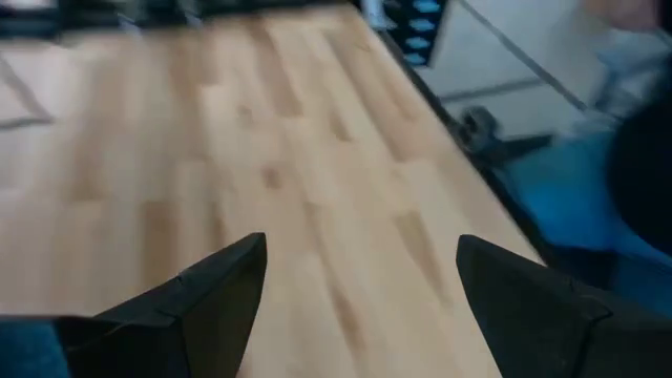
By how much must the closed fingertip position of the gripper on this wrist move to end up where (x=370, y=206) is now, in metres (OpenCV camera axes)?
(0.027, -0.002, 0.288)

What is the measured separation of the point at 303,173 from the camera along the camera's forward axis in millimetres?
419

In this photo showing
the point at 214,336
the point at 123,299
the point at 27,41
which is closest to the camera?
the point at 214,336

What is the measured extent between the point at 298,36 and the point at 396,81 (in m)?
0.20

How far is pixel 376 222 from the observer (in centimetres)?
38.6

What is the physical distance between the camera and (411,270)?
354 mm

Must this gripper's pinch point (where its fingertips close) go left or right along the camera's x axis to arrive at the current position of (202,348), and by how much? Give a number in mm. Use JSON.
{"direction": "left", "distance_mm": 36}

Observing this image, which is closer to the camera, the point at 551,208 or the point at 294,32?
the point at 551,208

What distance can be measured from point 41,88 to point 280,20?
0.39 m

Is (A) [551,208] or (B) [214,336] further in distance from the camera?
(A) [551,208]

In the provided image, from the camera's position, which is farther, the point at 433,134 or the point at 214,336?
the point at 433,134

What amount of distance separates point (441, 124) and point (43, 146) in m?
0.52

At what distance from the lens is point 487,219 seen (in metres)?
0.39

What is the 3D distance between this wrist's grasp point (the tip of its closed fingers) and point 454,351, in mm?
257

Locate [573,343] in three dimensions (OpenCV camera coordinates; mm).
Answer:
(44, 28, 63)

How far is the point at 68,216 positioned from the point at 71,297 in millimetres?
97

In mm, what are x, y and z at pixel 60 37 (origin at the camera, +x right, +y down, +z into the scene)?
(-464, -258, 562)

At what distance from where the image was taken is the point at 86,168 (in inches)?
16.01

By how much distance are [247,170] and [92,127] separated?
0.734ft

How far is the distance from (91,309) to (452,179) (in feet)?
1.34

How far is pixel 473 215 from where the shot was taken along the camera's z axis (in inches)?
15.64

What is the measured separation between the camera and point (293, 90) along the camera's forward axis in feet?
1.67

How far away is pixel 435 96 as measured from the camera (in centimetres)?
52.3

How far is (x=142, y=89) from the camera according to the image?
1.627 ft

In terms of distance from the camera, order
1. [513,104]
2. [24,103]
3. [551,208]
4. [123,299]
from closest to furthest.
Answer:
[123,299]
[551,208]
[24,103]
[513,104]

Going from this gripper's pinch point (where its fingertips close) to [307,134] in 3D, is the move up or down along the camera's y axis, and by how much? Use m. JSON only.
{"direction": "up", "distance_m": 0.095}

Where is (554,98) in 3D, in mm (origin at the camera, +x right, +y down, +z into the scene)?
(1193, -514, 1853)
